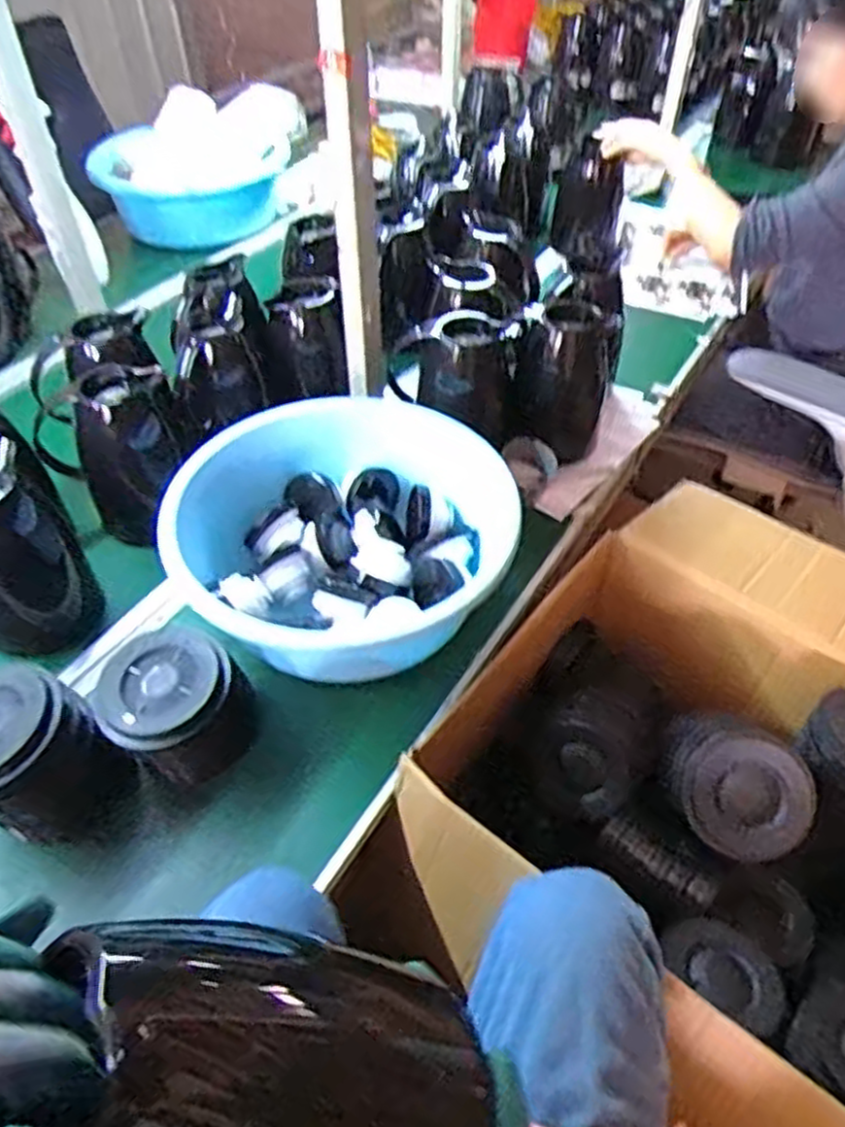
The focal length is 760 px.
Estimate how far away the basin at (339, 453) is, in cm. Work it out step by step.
Opposite edges: (156, 540), (520, 540)
Real size ~ 43.1 cm
Apparent size = 520 - 156 = 364 px
Depth = focal length * real size / apparent size = 760 * 43.1 / 364 = 90.0 cm
